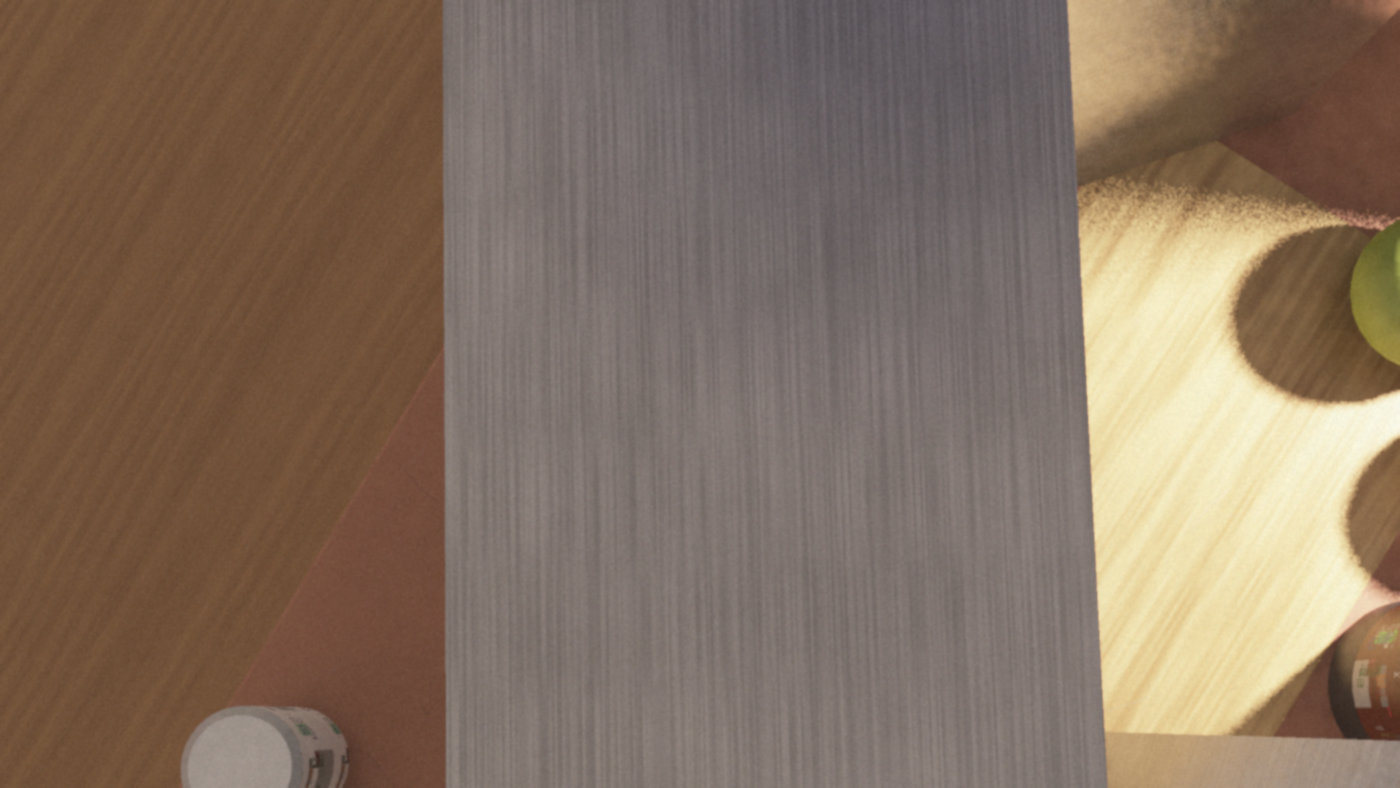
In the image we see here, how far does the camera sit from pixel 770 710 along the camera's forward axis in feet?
1.724

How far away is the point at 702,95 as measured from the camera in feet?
1.802

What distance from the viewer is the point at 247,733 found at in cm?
91.6

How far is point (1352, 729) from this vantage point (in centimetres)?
103.0

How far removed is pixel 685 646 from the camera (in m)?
0.528

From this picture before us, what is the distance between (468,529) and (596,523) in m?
0.032

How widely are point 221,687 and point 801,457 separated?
4.051 feet

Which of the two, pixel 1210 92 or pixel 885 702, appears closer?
pixel 885 702

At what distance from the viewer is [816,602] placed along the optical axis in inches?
20.85

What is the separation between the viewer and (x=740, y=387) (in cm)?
53.8

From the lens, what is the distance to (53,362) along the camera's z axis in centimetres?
172.0

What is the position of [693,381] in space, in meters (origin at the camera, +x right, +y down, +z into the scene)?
(-0.002, -0.003, 0.538)

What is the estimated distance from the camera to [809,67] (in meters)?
0.551

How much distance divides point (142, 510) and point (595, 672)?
124.9cm

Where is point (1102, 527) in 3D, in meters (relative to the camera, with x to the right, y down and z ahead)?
(0.203, 0.067, 1.065)

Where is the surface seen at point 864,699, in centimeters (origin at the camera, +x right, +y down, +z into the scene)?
(4.1, 7.6, 52.6)

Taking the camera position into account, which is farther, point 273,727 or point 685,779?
point 273,727

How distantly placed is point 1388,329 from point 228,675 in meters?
0.999

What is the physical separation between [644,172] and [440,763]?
0.567 meters

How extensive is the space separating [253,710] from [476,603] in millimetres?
423

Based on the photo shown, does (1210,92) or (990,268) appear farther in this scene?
(1210,92)
